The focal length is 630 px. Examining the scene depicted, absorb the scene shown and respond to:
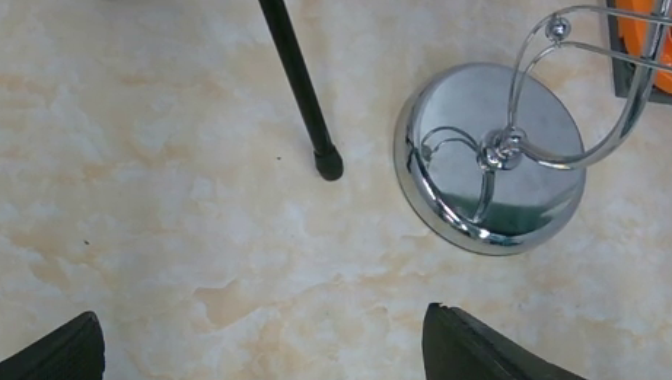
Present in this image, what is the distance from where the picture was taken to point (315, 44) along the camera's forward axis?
19.08 inches

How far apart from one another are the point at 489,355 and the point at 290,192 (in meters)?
0.34

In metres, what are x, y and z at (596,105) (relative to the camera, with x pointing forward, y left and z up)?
(0.537, -0.208, 0.067)

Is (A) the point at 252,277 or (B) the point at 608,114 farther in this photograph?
(B) the point at 608,114

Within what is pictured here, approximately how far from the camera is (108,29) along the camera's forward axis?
443 millimetres

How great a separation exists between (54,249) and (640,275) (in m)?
0.42

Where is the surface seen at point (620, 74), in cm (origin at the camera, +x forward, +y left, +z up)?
(54.7, -23.0, 9.2)

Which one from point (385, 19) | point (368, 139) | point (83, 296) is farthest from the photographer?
point (385, 19)

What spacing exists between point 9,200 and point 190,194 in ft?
0.38

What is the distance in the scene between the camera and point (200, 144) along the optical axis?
0.43 metres

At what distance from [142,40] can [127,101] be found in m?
0.05

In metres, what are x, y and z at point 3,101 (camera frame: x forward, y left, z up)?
(0.406, 0.223, 0.060)

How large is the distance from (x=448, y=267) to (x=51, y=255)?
0.27 metres

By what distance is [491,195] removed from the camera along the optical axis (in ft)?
1.51

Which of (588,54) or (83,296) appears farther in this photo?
(588,54)

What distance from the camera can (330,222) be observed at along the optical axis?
44.2 centimetres

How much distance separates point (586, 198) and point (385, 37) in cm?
19.9

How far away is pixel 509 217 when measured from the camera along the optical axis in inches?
18.16

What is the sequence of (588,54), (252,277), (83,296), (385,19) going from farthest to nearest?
(588,54)
(385,19)
(252,277)
(83,296)

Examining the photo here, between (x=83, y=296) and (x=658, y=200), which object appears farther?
(x=658, y=200)

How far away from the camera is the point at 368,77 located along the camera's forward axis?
0.49m

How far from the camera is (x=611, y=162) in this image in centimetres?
52.3

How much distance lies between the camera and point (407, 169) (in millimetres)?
454
